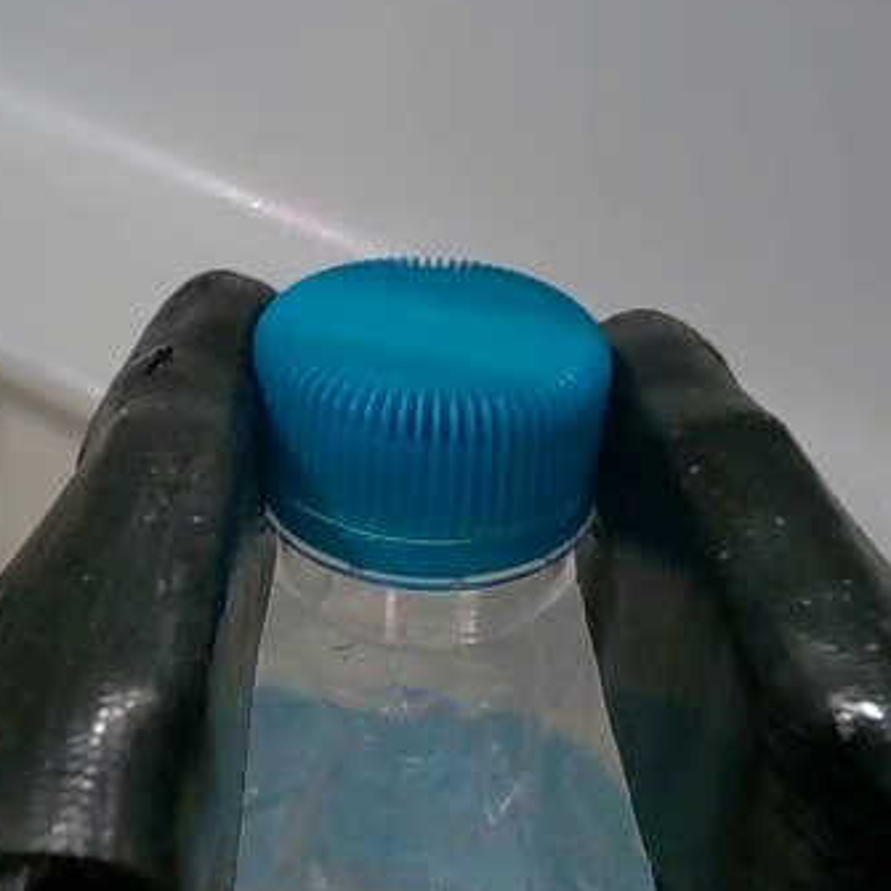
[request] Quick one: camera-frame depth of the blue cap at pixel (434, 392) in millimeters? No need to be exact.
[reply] approximately 78 mm
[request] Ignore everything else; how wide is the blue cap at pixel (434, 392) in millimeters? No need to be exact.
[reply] approximately 26 mm
